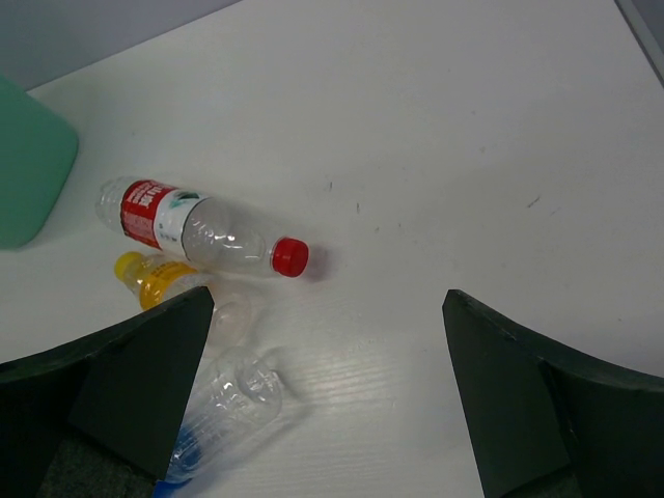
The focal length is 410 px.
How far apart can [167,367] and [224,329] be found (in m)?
0.270

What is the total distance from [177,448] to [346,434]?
13.6 centimetres

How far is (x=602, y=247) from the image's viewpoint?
0.305 metres

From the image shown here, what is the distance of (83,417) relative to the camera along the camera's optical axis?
3.08 inches

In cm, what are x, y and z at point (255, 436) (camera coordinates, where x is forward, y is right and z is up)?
(33.6, -7.1, -15.8)

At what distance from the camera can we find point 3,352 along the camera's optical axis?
44.6 cm

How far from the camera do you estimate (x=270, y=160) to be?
421 millimetres

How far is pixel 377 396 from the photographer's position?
1.045ft

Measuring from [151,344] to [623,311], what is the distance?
0.311 meters

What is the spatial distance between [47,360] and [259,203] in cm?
33.4

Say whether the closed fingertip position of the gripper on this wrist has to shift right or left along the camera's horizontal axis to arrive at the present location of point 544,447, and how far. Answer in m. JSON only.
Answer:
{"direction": "right", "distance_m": 0.044}

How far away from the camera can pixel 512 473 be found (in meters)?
0.090

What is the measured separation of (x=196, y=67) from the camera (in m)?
0.498

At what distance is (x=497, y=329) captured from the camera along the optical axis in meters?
0.101

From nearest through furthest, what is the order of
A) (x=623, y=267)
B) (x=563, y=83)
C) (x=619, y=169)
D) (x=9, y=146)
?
(x=623, y=267) < (x=619, y=169) < (x=563, y=83) < (x=9, y=146)

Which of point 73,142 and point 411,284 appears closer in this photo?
point 411,284

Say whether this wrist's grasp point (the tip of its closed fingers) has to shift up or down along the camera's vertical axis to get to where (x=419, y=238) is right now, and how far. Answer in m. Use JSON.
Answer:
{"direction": "up", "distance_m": 0.026}

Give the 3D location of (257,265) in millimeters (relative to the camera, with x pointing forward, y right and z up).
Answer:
(355, -73, -17)

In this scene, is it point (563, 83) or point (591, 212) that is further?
point (563, 83)

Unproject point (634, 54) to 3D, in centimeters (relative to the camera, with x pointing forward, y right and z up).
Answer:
(34.5, 25.1, 16.4)

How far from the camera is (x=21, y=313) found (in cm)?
45.6

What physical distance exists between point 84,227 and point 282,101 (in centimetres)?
27.3

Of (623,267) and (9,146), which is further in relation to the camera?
(9,146)

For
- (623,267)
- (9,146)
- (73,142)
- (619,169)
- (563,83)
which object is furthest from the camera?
(73,142)

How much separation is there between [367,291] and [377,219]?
65 mm

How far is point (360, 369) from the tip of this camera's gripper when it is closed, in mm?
198

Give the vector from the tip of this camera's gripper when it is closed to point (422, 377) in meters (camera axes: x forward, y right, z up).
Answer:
(0.164, 0.069, -0.082)
